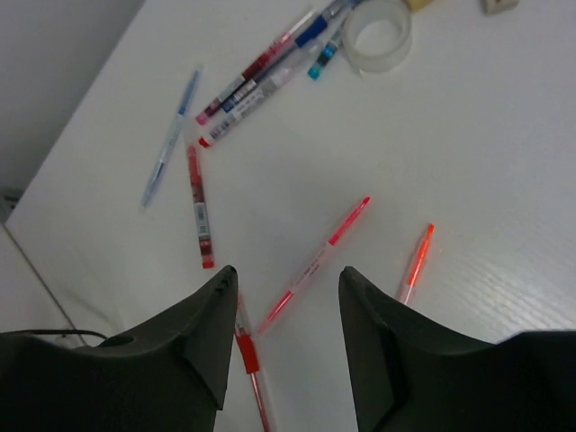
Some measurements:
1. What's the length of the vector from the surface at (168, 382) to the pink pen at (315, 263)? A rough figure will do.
That's roughly 215 millimetres.
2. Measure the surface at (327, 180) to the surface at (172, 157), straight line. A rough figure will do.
Best guess: 155 millimetres.
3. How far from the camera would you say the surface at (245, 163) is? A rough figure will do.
Approximately 307 millimetres.
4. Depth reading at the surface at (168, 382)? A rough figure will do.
It's about 64 millimetres away.
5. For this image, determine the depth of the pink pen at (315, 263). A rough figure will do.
Looks like 275 millimetres.
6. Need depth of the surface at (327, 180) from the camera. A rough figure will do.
I'd estimate 280 millimetres.
